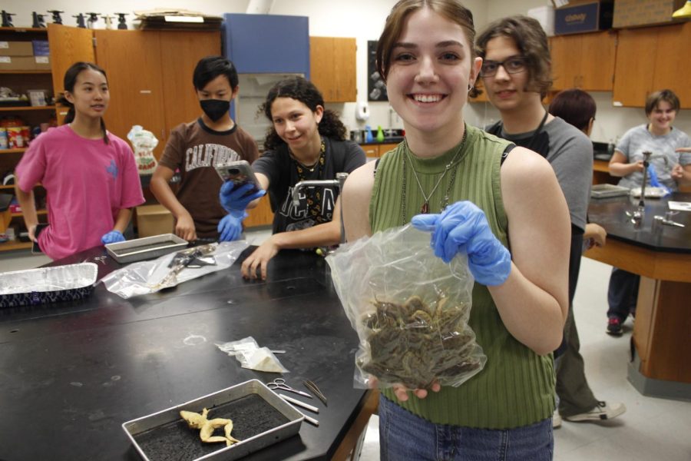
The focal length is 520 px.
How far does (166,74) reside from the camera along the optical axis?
5.27 meters

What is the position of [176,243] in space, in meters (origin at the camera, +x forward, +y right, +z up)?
(2.20, -0.72, -0.06)

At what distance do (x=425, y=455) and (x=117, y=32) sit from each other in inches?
204

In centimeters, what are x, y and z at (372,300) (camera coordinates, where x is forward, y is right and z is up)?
(93, 5, -12)

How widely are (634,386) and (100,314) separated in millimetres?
2579

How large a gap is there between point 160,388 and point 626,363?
107 inches

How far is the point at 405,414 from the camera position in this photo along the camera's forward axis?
1030 millimetres

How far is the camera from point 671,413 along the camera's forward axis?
8.13 ft

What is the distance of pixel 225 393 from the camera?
42.3 inches

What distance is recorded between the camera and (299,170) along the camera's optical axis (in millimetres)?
2096

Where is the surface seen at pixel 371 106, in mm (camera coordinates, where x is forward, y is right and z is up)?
(6898, 350, 1640)

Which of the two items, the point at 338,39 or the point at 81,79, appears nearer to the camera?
the point at 81,79

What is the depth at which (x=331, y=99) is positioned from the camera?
6246mm

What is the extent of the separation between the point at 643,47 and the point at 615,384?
3647mm

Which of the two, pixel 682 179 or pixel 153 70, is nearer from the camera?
pixel 682 179

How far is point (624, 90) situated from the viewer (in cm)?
520

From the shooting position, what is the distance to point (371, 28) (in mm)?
6703

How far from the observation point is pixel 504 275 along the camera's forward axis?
2.62 ft

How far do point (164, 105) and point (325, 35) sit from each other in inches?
89.5

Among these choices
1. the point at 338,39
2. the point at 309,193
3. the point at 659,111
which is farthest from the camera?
the point at 338,39

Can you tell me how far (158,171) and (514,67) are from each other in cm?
180

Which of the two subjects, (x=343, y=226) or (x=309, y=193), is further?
(x=309, y=193)

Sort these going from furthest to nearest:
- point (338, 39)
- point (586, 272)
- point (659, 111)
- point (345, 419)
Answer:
1. point (338, 39)
2. point (586, 272)
3. point (659, 111)
4. point (345, 419)
